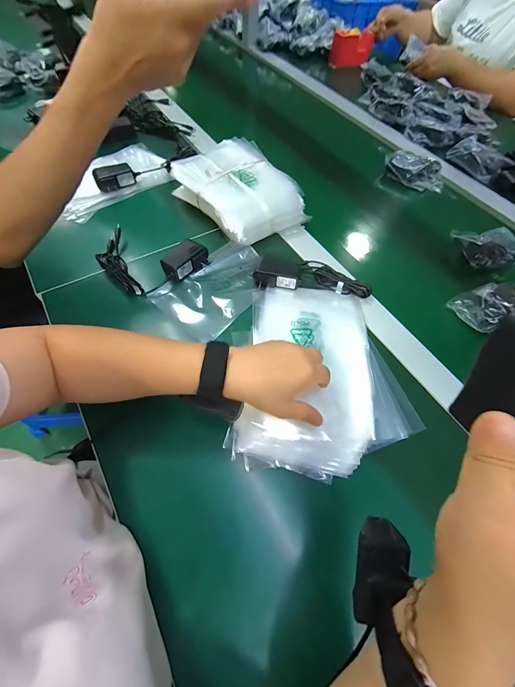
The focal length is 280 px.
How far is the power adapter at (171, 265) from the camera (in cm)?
46.4
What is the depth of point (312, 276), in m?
0.444
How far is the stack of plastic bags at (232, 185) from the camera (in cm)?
52.3
